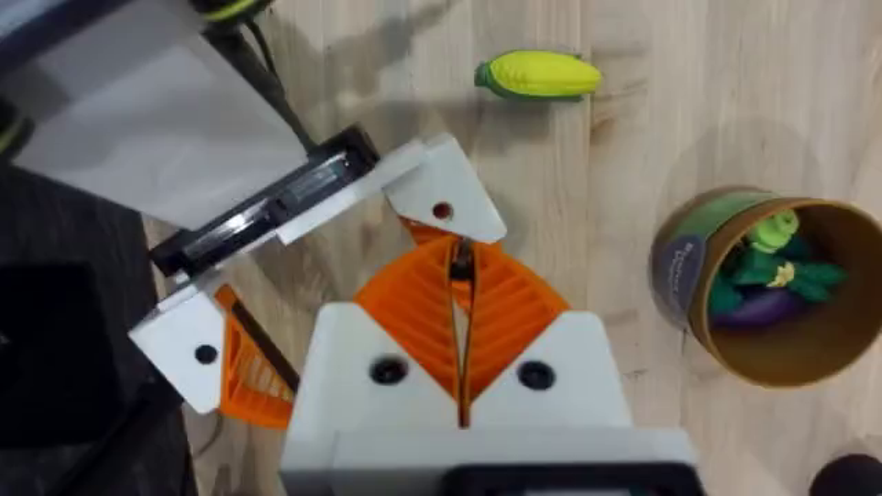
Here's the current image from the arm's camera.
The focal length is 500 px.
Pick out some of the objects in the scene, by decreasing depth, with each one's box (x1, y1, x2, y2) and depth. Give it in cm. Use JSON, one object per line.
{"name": "purple toy eggplant", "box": [712, 287, 808, 328], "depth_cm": 40.1}
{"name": "brown cylindrical container", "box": [652, 189, 882, 387], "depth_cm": 38.1}
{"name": "green toy vegetable", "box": [730, 249, 846, 302], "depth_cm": 37.5}
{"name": "green toy vegetable", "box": [747, 209, 799, 254], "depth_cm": 36.2}
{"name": "yellow toy corn", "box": [474, 50, 601, 101], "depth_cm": 36.0}

